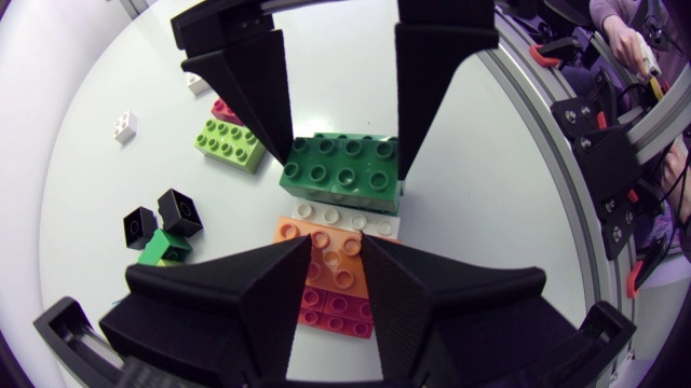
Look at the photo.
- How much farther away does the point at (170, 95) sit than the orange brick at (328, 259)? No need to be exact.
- 14 cm
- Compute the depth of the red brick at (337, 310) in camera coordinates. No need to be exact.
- 12 cm
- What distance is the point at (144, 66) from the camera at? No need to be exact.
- 30 cm
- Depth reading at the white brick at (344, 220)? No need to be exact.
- 14 cm
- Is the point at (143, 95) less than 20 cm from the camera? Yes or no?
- no
